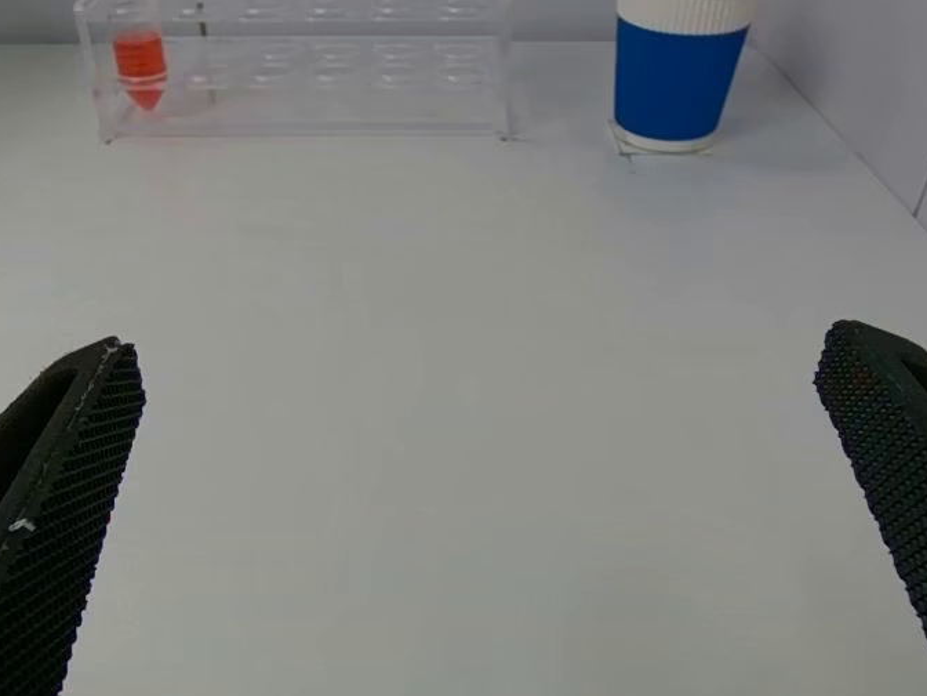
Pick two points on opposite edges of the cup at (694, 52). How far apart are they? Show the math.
True size ≈ 6.2 cm
Edge pixels: (617, 48), (739, 55)
Apparent size = √((739 - 617)² + (55 - 48)²) = 122 px
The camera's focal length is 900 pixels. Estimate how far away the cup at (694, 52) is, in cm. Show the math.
Distance from the camera = focal length · true size / apparent size = 900 · 6.2 / 122 = 45.7 cm
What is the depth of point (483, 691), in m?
0.241
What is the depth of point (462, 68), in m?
0.572
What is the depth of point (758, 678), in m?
0.244
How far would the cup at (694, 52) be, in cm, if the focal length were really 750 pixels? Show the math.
Distance from the camera = focal length · true size / apparent size = 750 · 6.2 / 122 = 38.1 cm
